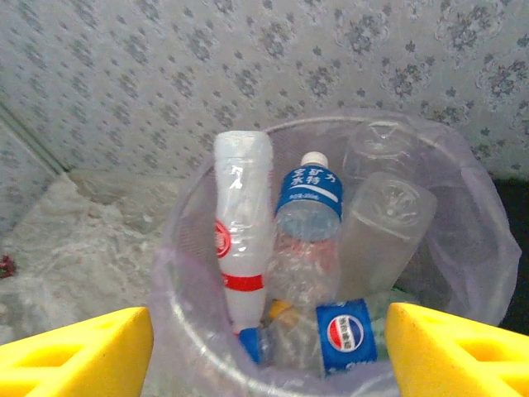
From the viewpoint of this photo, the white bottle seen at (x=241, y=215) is 29.0cm away.
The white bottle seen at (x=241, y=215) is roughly 5.3cm across.
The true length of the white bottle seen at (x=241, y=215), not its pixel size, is 17.9cm.
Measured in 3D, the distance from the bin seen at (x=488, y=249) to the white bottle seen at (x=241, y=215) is 18.8cm.
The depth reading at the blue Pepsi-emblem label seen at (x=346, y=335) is 24.8cm.
